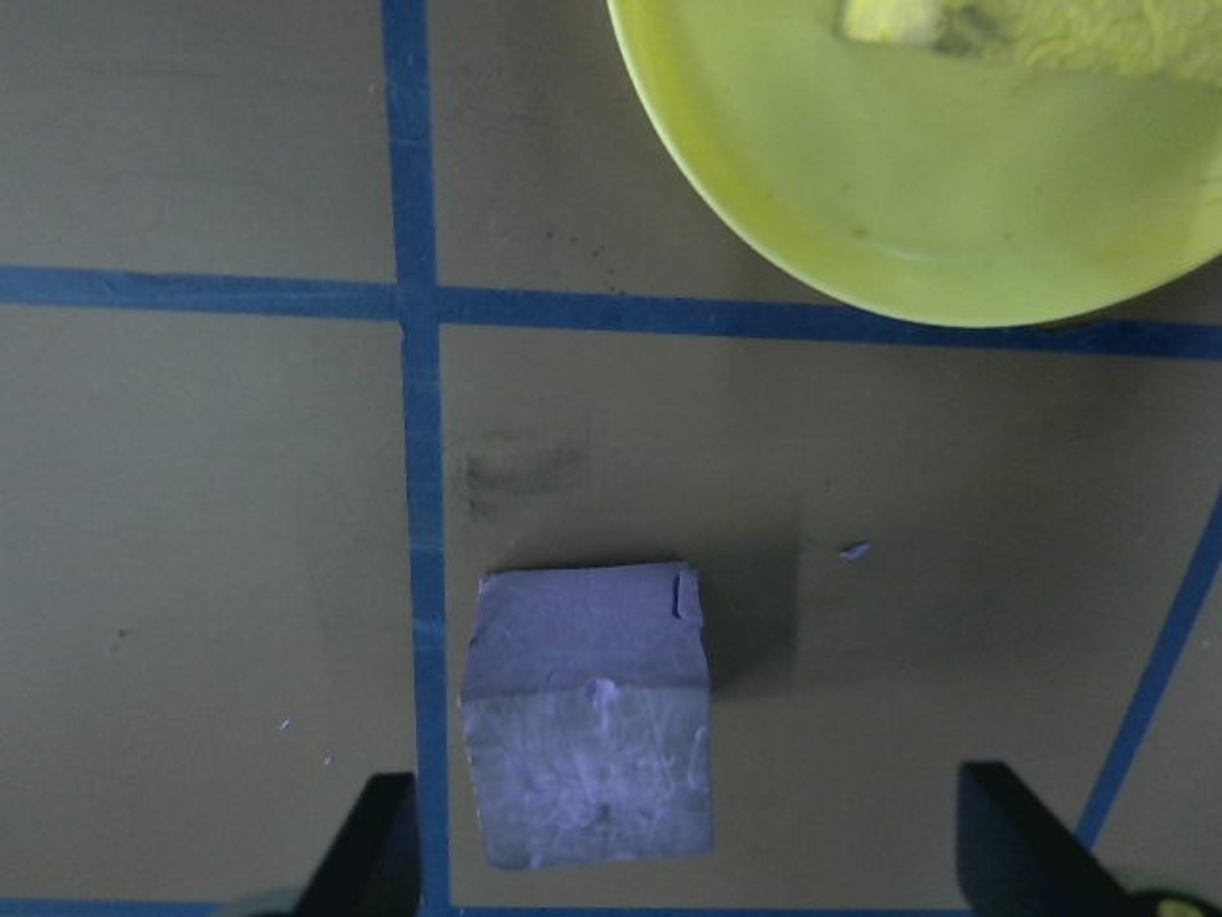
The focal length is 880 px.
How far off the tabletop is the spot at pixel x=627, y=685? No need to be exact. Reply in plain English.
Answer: Measured up from the tabletop, the spot at pixel x=627, y=685 is at 2in.
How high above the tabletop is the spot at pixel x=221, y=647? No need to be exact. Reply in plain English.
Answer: Relative to the tabletop, the height of the spot at pixel x=221, y=647 is 0in.
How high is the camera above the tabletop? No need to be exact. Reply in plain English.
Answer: The lens's height over the tabletop is 9in.
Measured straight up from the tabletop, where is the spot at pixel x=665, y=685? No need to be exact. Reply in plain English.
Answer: Relative to the tabletop, the height of the spot at pixel x=665, y=685 is 2in.
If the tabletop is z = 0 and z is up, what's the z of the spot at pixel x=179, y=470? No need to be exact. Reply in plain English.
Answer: Measured up from the tabletop, the spot at pixel x=179, y=470 is at 0in.
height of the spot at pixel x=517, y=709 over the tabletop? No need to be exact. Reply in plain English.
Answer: Measured up from the tabletop, the spot at pixel x=517, y=709 is at 2in.
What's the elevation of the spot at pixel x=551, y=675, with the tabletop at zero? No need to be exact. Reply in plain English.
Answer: Measured up from the tabletop, the spot at pixel x=551, y=675 is at 2in.
